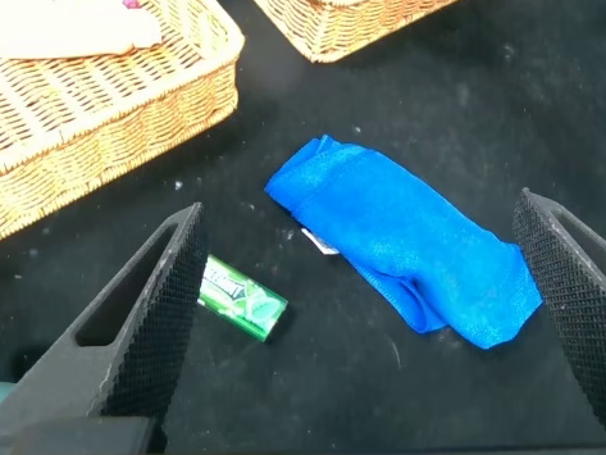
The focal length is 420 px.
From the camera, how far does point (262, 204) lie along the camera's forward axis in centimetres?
32.2

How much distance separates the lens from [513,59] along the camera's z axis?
43.5cm

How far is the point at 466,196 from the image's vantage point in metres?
0.355

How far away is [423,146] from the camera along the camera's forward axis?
370 millimetres

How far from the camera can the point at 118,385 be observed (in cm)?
7.1

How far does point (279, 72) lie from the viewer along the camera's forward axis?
377 mm

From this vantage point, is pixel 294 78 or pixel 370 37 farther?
pixel 370 37

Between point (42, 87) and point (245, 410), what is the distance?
280 millimetres

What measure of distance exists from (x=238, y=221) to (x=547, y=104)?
34.5 cm

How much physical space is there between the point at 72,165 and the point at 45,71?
0.110 metres

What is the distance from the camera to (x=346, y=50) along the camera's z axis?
1.285 feet

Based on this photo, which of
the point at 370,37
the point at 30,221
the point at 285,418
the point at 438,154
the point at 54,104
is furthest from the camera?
the point at 370,37

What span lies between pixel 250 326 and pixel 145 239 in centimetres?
9.9

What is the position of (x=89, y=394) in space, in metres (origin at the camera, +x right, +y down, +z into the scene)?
(-0.034, 0.026, 0.067)

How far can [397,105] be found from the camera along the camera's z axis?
1.260 ft

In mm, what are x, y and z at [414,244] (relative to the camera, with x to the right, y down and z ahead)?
(74, 11, 270)

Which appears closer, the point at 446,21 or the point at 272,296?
the point at 272,296

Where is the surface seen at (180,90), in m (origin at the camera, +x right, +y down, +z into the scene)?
(-0.084, -0.094, 0.288)

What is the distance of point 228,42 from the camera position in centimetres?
29.3

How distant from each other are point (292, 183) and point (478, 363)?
7.43 inches

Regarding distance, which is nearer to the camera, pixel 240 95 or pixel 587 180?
pixel 240 95

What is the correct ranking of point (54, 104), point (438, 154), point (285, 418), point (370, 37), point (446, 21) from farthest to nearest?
point (446, 21) > point (370, 37) > point (438, 154) > point (54, 104) > point (285, 418)

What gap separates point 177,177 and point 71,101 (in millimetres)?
99
